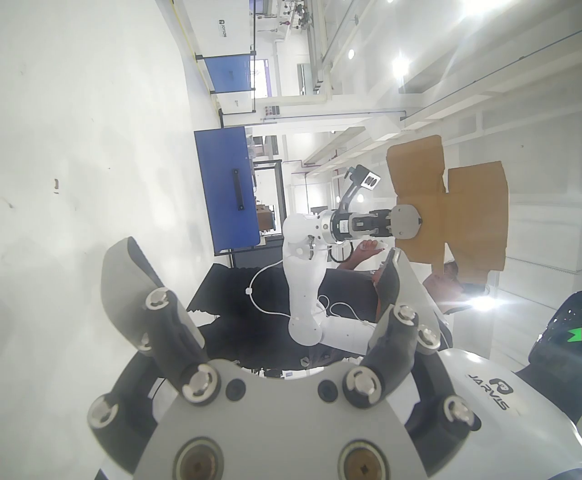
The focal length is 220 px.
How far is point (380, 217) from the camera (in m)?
0.38
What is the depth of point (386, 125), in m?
5.87
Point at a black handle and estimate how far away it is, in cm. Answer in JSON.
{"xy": [235, 170], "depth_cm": 70.7}
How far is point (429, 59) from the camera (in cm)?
404.1
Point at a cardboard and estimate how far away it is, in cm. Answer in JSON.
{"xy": [469, 217], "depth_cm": 30.0}
